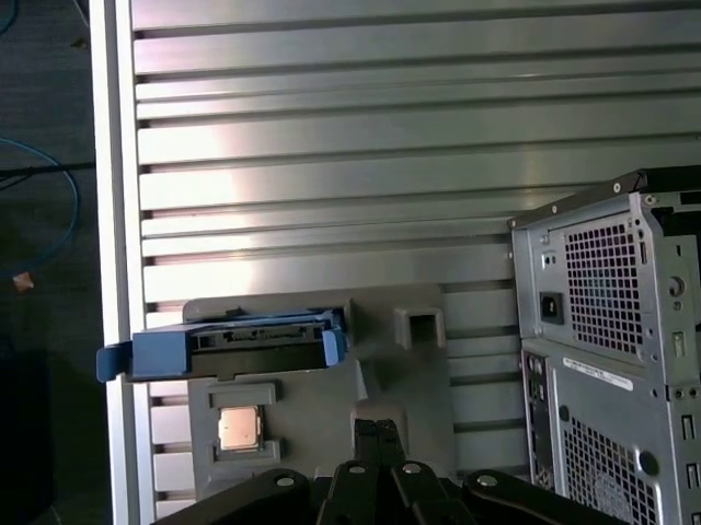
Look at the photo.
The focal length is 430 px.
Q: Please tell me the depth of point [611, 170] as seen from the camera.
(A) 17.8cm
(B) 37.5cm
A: B
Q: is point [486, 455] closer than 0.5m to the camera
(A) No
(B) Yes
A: B
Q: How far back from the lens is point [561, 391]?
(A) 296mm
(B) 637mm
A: A
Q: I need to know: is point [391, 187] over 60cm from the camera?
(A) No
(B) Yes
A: A
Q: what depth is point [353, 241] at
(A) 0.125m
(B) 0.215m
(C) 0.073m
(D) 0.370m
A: D
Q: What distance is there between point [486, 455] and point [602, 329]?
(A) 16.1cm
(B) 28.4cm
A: A
